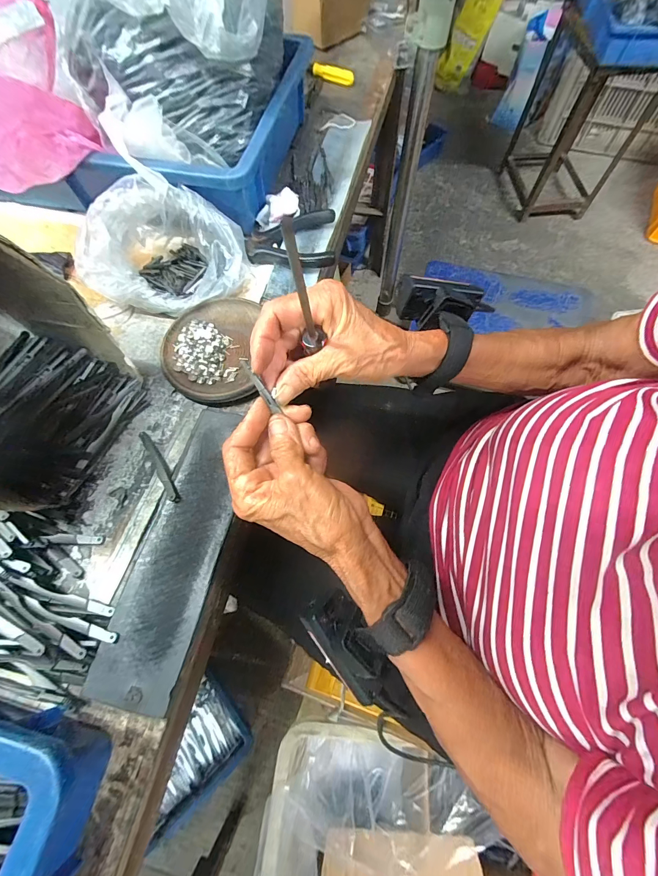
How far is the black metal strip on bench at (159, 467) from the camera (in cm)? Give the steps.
Edges: (143, 431), (178, 503)
Real size ≈ 6.6 cm
Size in pixels = √((178 - 143)² + (503 - 431)²) = 80 px
Focal length ≈ 350 px
Distance = focal length × real size / size in pixels = 350 × 6.6 / 80 = 28.9 cm
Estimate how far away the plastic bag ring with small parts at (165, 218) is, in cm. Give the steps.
Edges: (74, 256), (247, 256)
Real size ≈ 16.9 cm
Size in pixels = 247 - 74 = 173 px
Distance = focal length × real size / size in pixels = 350 × 16.9 / 173 = 34.2 cm
